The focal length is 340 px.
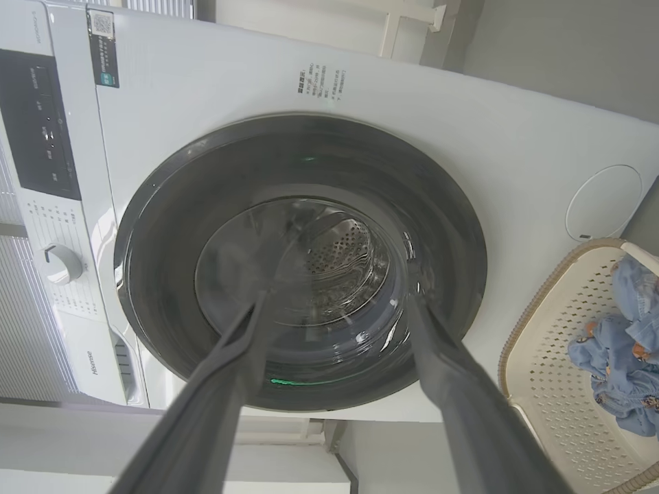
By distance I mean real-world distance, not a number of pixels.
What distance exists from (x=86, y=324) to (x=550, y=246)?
702 millimetres

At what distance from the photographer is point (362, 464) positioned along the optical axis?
4.775ft

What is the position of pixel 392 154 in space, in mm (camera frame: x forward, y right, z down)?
(356, 64, -95)

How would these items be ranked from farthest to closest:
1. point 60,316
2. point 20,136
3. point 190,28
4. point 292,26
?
point 292,26 → point 60,316 → point 20,136 → point 190,28

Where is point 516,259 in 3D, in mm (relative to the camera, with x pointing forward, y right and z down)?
(482, 267, 18)

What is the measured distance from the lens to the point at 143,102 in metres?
0.368

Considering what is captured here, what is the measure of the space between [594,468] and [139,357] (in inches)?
26.64

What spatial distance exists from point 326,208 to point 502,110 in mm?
236

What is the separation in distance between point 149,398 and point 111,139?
447mm

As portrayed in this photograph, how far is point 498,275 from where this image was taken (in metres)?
0.492

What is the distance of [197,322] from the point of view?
19.04 inches

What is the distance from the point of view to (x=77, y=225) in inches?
17.06

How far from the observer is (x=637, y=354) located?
33.8 cm

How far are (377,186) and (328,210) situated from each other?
0.105 metres

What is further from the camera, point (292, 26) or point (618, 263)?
point (292, 26)

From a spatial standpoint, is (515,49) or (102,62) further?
(515,49)

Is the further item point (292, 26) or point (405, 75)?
point (292, 26)

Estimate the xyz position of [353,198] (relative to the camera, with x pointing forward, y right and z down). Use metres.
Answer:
(0.396, 0.026, -0.056)

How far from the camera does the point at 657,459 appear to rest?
38.5 centimetres

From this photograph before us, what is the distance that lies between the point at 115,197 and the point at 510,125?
476 millimetres

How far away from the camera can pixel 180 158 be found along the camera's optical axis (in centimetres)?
35.0

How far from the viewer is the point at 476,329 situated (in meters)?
0.537

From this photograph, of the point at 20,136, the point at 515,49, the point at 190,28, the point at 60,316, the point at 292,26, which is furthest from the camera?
the point at 292,26
